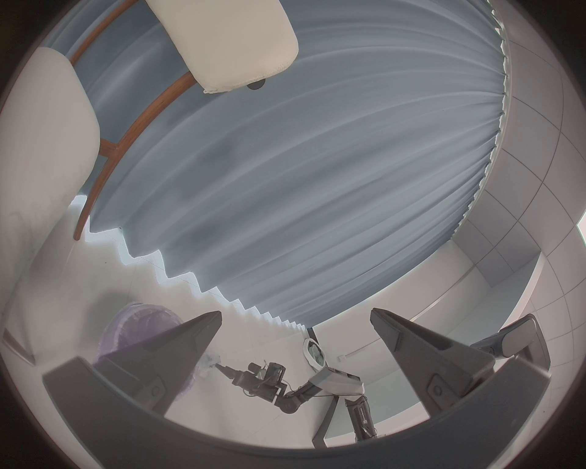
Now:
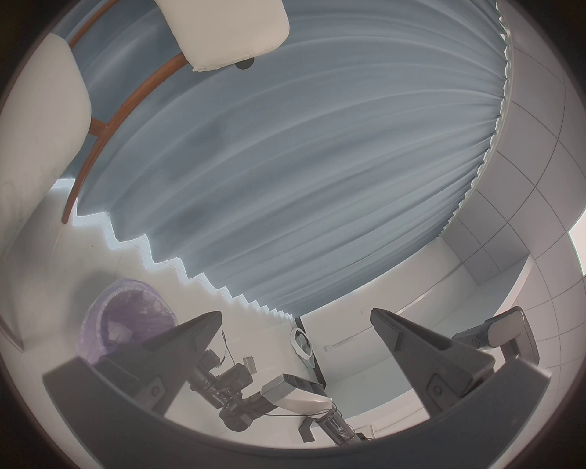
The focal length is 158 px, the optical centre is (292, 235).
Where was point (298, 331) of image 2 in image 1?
[310, 341]
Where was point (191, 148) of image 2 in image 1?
[203, 167]
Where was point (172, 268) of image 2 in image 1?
[186, 283]
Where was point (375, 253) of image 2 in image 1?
[387, 261]
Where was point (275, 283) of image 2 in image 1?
[287, 295]
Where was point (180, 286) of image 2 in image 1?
[194, 300]
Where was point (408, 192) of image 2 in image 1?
[418, 198]
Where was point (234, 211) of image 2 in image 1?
[247, 226]
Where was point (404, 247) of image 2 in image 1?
[416, 253]
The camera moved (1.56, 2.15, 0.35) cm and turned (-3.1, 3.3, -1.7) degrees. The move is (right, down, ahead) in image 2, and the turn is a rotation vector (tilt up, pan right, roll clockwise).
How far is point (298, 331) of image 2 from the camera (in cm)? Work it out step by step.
Same point in image 1: (310, 341)
Lens distortion: too large to triangulate
Depth ≈ 182.4 cm
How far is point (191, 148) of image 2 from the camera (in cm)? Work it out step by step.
Same point in image 1: (203, 167)
Lens distortion: too large to triangulate
Depth ≈ 36.9 cm
